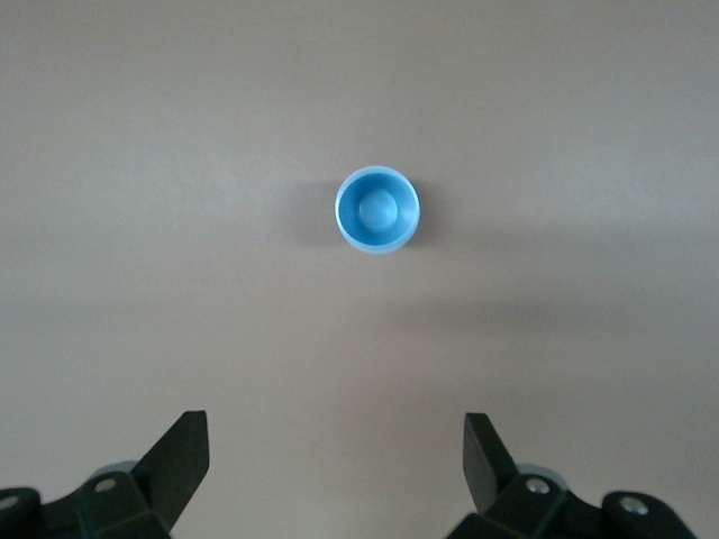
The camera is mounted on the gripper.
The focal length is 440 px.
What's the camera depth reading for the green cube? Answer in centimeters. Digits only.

no green cube visible

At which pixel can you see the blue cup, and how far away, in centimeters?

x=375, y=210, 50.8 cm

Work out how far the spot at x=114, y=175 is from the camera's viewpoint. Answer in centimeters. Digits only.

51.0

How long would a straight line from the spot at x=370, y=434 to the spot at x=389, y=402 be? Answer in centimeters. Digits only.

4.8

